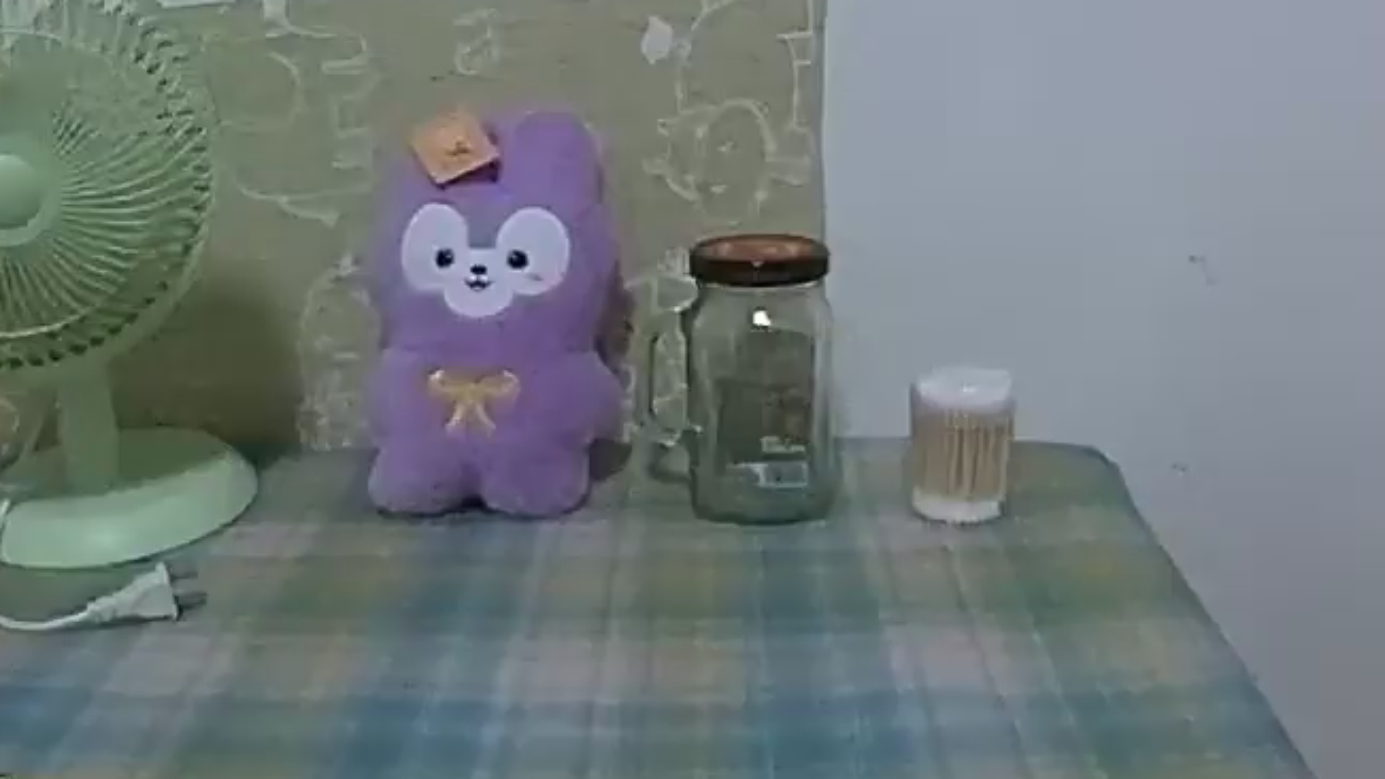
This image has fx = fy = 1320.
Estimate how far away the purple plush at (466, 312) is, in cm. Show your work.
Real size: about 12.4 cm
Edges: (379, 312), (609, 312)
Size in pixels = 609 - 379 = 230 px
Depth = focal length * real size / size in pixels = 1320 * 12.4 / 230 = 71.2 cm
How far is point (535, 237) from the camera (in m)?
0.69
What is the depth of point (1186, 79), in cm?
70.6
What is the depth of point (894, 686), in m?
0.53
